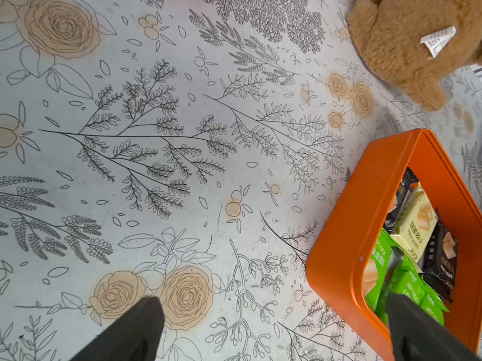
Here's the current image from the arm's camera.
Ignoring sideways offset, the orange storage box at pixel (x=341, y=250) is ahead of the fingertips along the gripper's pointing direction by 9cm.
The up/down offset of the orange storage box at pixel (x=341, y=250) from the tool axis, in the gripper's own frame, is 6cm down.
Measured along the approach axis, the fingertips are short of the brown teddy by 21cm.
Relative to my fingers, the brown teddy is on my right.
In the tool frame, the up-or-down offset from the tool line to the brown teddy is 10cm up.
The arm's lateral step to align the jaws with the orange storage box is 6cm right.
